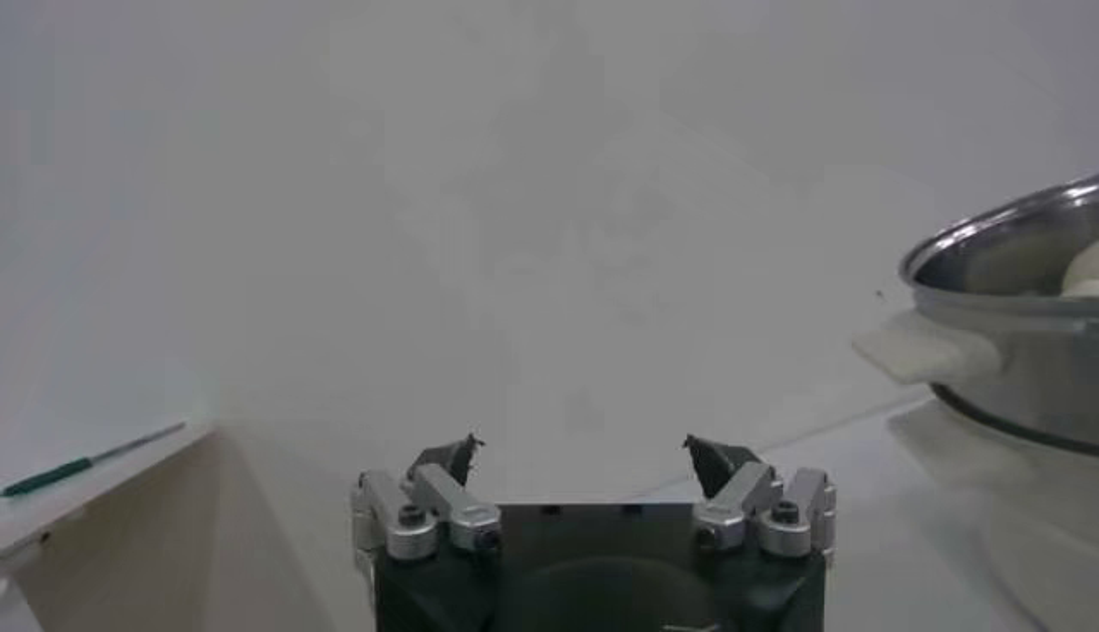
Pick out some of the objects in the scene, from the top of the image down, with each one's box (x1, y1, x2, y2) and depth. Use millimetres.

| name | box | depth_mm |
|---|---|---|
| silver metal pot | [853, 175, 1099, 455] | 280 |
| green screwdriver | [0, 421, 185, 498] | 611 |

